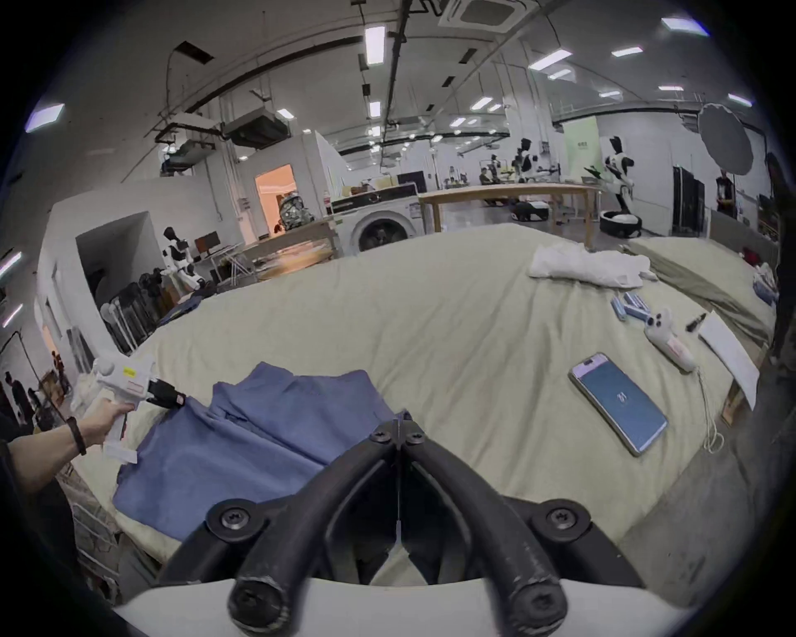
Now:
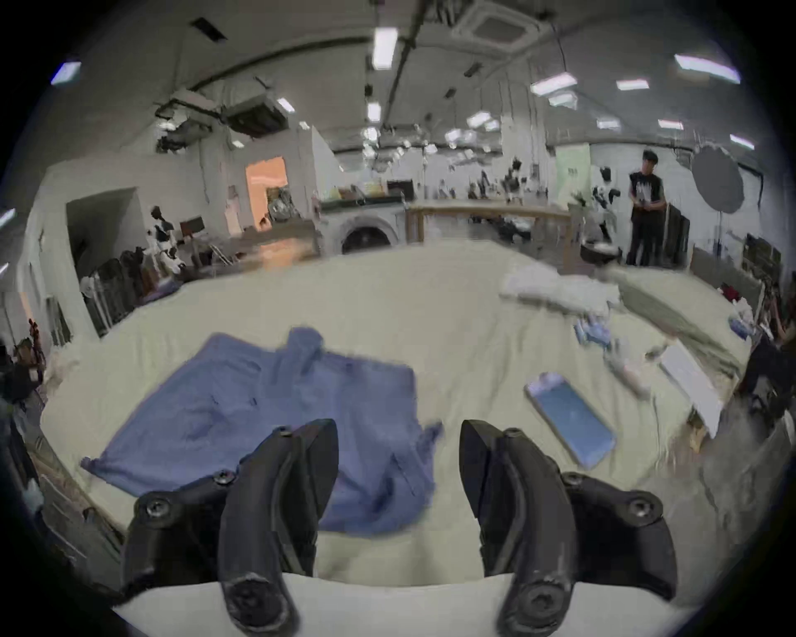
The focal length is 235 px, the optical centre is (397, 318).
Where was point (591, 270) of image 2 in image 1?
[614, 243]
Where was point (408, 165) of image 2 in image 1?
[416, 156]
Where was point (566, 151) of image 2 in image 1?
[573, 125]
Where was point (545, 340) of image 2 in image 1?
[584, 320]
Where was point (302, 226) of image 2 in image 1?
[317, 227]
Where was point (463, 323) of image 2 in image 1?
[495, 310]
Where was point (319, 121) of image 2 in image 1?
[321, 125]
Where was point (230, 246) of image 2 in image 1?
[247, 256]
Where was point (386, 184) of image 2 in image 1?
[396, 177]
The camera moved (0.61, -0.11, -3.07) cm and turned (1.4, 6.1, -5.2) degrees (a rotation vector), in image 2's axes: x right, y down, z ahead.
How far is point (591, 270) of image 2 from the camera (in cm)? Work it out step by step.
Match in image 1: (614, 243)
Lens distortion: too large to triangulate
Depth ~ 273.1 cm
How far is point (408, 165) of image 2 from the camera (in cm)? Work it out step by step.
Match in image 1: (416, 156)
Lens distortion: too large to triangulate
Depth ~ 697.1 cm
